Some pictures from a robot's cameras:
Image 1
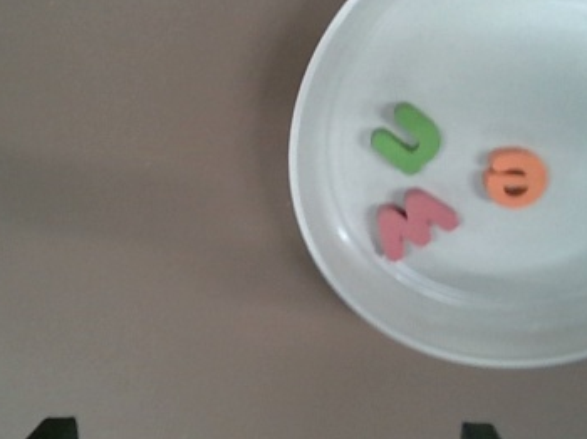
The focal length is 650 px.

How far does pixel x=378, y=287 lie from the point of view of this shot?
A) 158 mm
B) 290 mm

B)

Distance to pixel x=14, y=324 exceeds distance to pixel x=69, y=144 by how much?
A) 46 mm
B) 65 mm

A)

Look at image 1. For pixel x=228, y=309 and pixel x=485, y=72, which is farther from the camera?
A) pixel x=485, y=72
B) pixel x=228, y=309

B)

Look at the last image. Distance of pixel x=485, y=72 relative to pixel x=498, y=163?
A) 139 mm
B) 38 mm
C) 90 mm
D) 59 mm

B)

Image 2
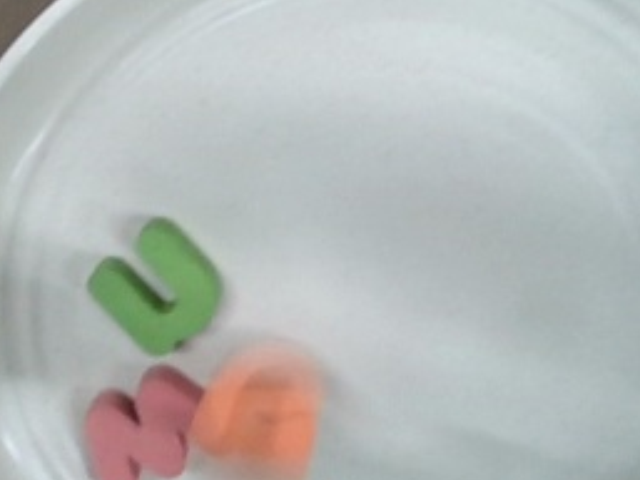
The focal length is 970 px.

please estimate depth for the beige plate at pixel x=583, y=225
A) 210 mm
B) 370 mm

A)

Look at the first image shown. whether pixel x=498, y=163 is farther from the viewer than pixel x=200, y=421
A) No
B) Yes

A)

